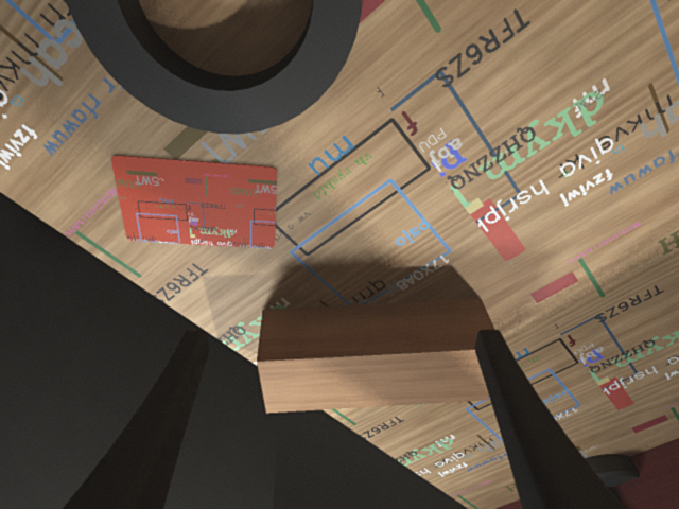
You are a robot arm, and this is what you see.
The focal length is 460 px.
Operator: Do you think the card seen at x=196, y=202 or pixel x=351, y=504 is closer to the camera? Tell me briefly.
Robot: Closer: the card seen at x=196, y=202
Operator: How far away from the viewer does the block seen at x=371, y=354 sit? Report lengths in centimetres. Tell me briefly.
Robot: Close to 27.4 centimeters.
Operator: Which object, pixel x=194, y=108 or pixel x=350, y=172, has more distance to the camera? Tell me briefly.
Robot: Pixel x=350, y=172 lies farther out.
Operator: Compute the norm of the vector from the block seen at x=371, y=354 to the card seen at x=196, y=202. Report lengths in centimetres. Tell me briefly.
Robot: ~13.5 centimeters
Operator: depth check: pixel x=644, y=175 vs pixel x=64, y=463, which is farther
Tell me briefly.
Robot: It's pixel x=64, y=463.
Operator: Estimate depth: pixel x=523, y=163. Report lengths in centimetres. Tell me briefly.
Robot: Depth: 25.4 centimeters.
